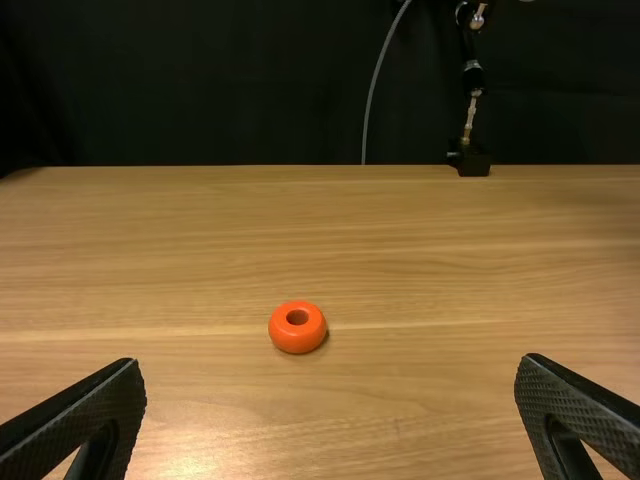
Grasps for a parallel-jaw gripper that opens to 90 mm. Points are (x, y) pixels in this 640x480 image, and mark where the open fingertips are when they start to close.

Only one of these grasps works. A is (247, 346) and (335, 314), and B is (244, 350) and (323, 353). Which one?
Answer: A

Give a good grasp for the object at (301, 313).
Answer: [[255, 335], [338, 332]]

